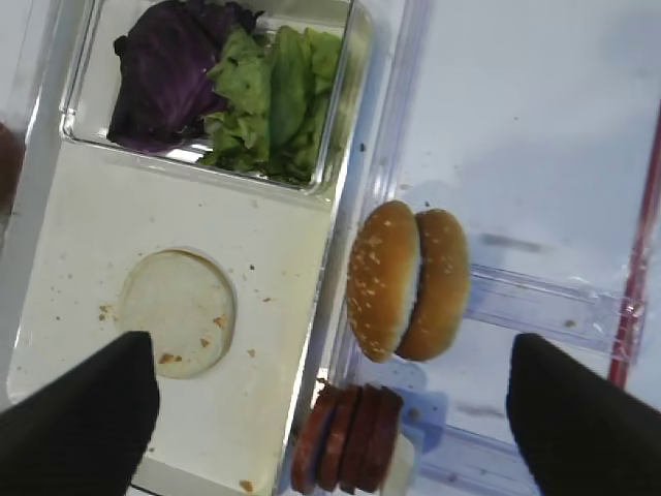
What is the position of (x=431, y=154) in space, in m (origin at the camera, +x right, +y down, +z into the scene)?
(0.069, -0.055, 0.354)

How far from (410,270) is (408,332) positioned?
0.040m

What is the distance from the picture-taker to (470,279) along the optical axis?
13.43 inches

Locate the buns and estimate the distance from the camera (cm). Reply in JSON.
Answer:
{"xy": [405, 281], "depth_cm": 25.5}

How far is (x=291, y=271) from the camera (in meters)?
0.366

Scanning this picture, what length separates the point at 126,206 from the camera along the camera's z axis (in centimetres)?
39.9

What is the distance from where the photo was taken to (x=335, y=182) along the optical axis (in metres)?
0.360

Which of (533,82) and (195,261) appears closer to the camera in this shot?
(533,82)

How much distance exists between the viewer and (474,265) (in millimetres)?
342

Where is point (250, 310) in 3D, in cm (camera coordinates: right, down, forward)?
(-6.1, 5.7, 37.0)

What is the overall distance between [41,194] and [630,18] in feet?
1.485

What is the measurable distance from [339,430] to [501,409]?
0.376 ft

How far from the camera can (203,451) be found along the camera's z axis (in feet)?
1.213

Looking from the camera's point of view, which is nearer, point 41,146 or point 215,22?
point 215,22

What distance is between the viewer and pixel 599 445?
83 millimetres

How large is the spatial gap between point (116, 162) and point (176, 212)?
67 mm

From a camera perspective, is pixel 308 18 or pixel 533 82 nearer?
pixel 533 82

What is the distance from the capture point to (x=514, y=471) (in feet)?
1.073
